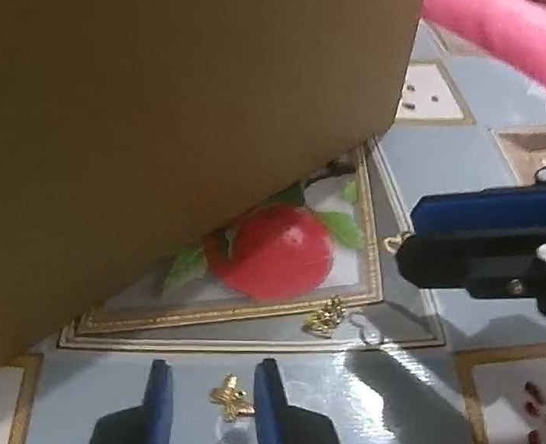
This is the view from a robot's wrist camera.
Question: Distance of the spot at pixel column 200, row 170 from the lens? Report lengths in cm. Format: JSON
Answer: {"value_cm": 15.1}

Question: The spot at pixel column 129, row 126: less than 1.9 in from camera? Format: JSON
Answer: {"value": false}

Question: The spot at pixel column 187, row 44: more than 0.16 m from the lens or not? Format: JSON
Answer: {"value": false}

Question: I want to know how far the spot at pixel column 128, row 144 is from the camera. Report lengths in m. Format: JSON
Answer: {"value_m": 0.119}

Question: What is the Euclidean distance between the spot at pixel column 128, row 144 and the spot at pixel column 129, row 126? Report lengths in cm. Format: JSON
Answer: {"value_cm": 0.6}

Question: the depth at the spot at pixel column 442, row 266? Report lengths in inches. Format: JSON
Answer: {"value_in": 5.2}

